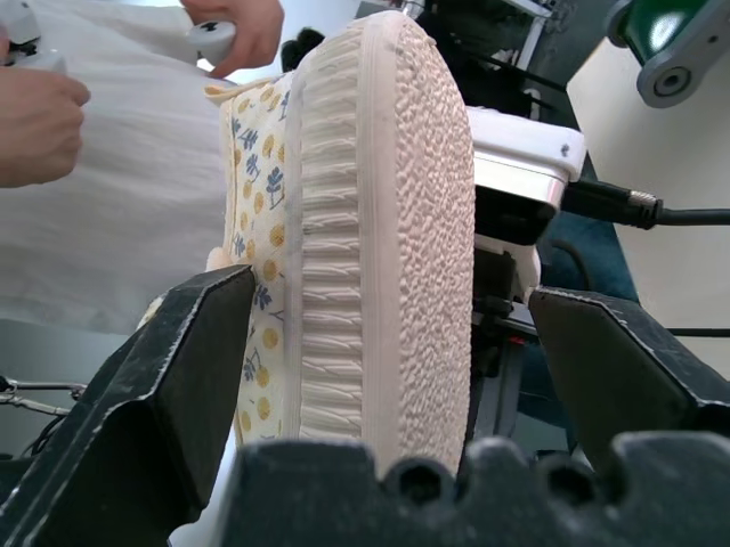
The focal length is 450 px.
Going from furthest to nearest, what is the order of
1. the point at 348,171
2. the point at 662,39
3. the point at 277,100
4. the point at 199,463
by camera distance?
the point at 662,39, the point at 277,100, the point at 348,171, the point at 199,463

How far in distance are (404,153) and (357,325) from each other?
35 mm

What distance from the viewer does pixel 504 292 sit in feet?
0.47

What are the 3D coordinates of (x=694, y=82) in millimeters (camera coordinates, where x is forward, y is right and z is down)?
(287, 213, -121)

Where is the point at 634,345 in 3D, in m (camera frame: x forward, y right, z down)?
(0.069, 0.042, 0.012)

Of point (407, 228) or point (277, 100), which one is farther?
point (277, 100)

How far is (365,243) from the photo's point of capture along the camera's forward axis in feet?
0.29

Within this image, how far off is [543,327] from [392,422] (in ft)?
0.13

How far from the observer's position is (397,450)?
0.09 meters

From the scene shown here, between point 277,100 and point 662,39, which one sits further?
point 662,39

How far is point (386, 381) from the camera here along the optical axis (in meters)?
0.09

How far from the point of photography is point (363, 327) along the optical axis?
89 mm

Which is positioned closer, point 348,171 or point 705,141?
point 348,171

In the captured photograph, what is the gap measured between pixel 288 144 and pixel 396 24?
3.2 centimetres

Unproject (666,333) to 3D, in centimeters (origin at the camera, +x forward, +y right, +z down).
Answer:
(7.0, 4.8, 1.0)

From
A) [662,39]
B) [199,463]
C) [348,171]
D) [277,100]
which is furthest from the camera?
[662,39]

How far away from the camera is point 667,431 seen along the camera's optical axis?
0.06 m

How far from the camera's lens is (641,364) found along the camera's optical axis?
0.07 m

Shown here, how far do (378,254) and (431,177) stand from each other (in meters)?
0.02

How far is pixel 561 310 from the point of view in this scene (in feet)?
0.30

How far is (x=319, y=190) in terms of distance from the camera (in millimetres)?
92

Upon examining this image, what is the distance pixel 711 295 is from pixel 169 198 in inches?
16.18
